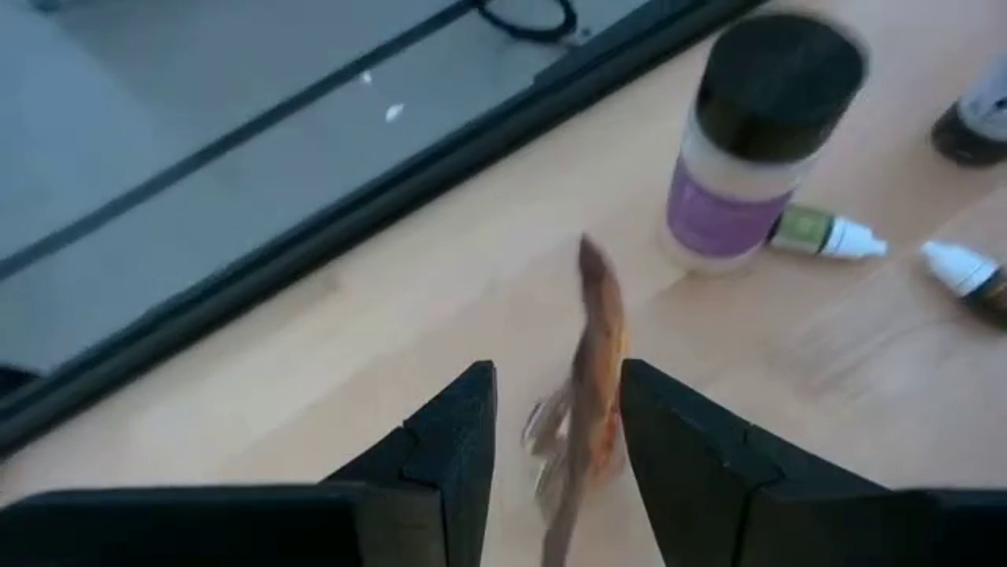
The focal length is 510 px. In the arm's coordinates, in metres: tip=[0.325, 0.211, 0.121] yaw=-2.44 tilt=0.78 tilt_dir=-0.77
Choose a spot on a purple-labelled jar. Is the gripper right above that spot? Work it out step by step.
Purple-labelled jar: pixel (748, 145)
Going straight down, the gripper lands at: (560, 450)
Error right in the picture ≈ 0.063 m
Error up in the picture ≈ 0.079 m
Picture right, in the arm's axes = (cos(yaw), sin(yaw)) = (cos(-2.44), sin(-2.44)) = (-0.764, -0.645)
Picture up, in the arm's axes = (-sin(yaw), cos(yaw)) = (0.645, -0.764)
Move = error right × picture right + error up × picture up = 0.063 × (-0.764, -0.645) + 0.079 × (0.645, -0.764) = (0.003, -0.101) m
New position = tip + move = (0.325, 0.211) + (0.003, -0.101) = (0.328, 0.110) m
Distance to move = √(0.003² + (-0.101)²) = 0.101 m
Lined up (within 0.02 m)? 0.101 ≥ 0.02, so no
